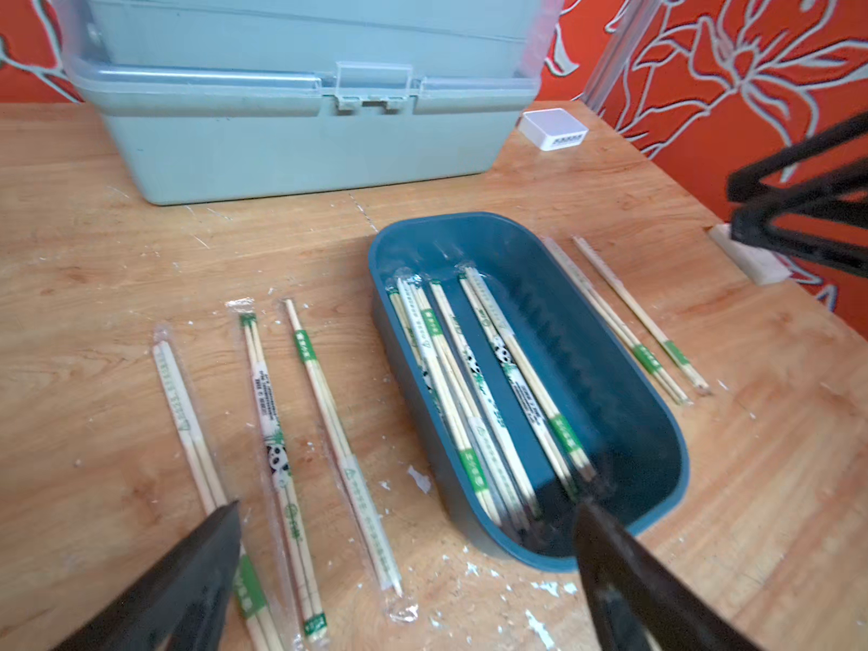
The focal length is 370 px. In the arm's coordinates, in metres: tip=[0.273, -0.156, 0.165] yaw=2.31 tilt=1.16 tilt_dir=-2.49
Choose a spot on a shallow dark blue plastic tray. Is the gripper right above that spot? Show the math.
Shallow dark blue plastic tray: at (617, 412)
Going straight down, the gripper lands at: (349, 582)
Gap right in the image ≈ 0.190 m
Gap up in the image ≈ 0.100 m
Image right, in the arm's axes = (cos(yaw), sin(yaw)) = (cos(2.31), sin(2.31)) = (-0.674, 0.739)
Image up, in the arm's axes = (-sin(yaw), cos(yaw)) = (-0.739, -0.674)
Move = gap right × image right + gap up × image up = 0.190 × (-0.674, 0.739) + 0.100 × (-0.739, -0.674) = (-0.202, 0.073) m
Goal = tip + move = (0.273, -0.156) + (-0.202, 0.073) = (0.071, -0.083) m
Length of the move = √((-0.202)² + 0.073²) = 0.215 m
Lined up (within 0.02 m)? 0.215 ≥ 0.02, so no
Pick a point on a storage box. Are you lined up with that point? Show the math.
Storage box: at (248, 98)
Going straight down, the gripper lands at: (349, 582)
Gap right in the image ≈ -0.114 m
Gap up in the image ≈ 0.273 m
Image right, in the arm's axes = (cos(yaw), sin(yaw)) = (cos(2.31), sin(2.31)) = (-0.674, 0.739)
Image up, in the arm's axes = (-sin(yaw), cos(yaw)) = (-0.739, -0.674)
Move = gap right × image right + gap up × image up = -0.114 × (-0.674, 0.739) + 0.273 × (-0.739, -0.674) = (-0.125, -0.268) m
Goal = tip + move = (0.273, -0.156) + (-0.125, -0.268) = (0.148, -0.424) m
Length of the move = √((-0.125)² + (-0.268)²) = 0.296 m
Lined up (within 0.02 m)? 0.296 ≥ 0.02, so no
